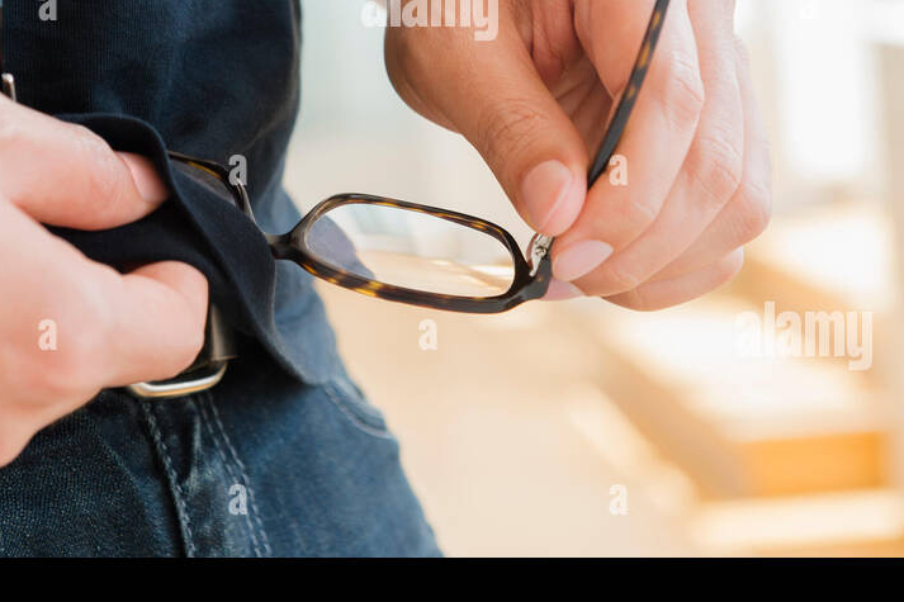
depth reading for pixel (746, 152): 43.9cm
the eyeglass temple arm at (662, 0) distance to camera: 41.3cm
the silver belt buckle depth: 44.0cm
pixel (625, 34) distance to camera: 42.7cm
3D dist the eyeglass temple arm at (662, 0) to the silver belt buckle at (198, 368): 14.2cm
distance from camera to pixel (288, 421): 47.3cm
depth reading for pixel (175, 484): 43.9cm
